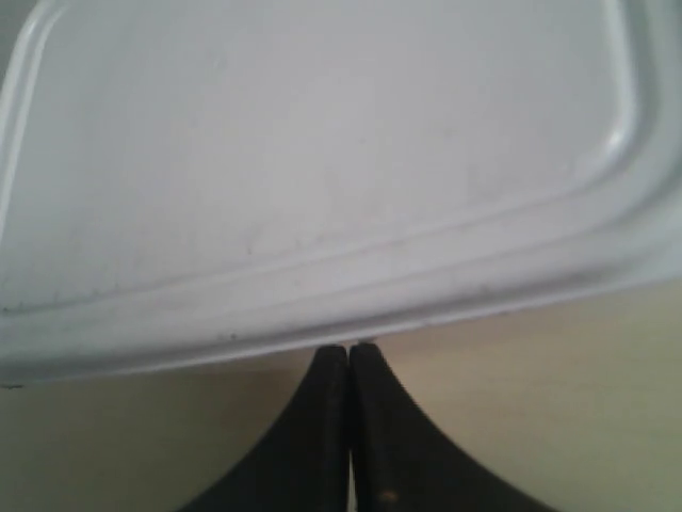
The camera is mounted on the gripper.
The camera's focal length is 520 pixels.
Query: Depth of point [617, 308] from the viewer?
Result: 5.1 inches.
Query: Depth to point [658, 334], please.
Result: 4.8 inches.
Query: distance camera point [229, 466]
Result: 6.7 inches.
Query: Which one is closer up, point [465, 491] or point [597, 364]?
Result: Point [465, 491].
